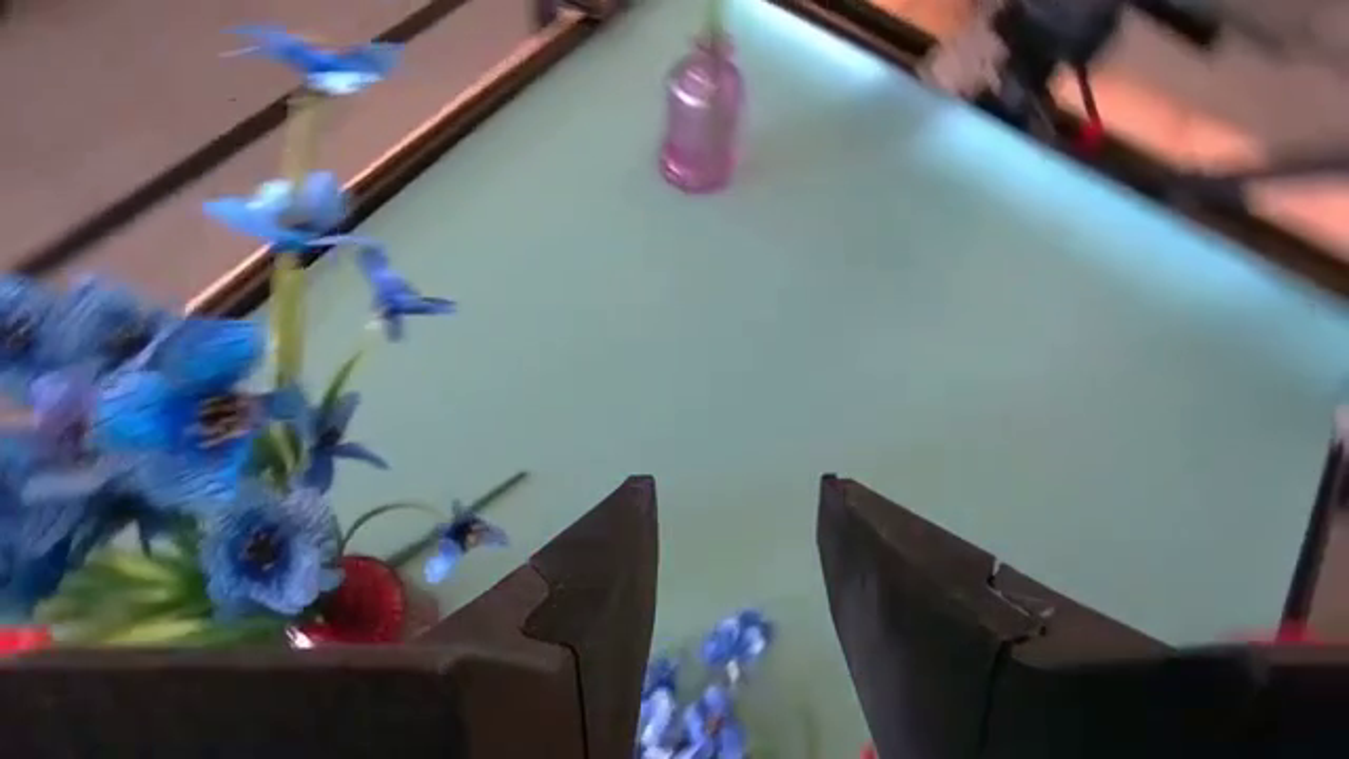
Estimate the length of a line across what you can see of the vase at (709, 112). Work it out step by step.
True size ~ 5.9 cm
Endpoints: (666, 108), (740, 115)
Size in the image = sqrt((740 - 666)**2 + (115 - 108)**2) = 74 px
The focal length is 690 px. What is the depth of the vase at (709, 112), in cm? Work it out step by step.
Depth = focal length * true size / size in the image = 690 * 5.9 / 74 = 55.0 cm
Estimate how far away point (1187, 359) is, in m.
0.56
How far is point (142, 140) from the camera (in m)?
1.64
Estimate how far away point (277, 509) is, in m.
0.17
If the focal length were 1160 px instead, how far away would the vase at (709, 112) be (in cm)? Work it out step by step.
Depth = focal length * true size / size in the image = 1160 * 5.9 / 74 = 92.5 cm
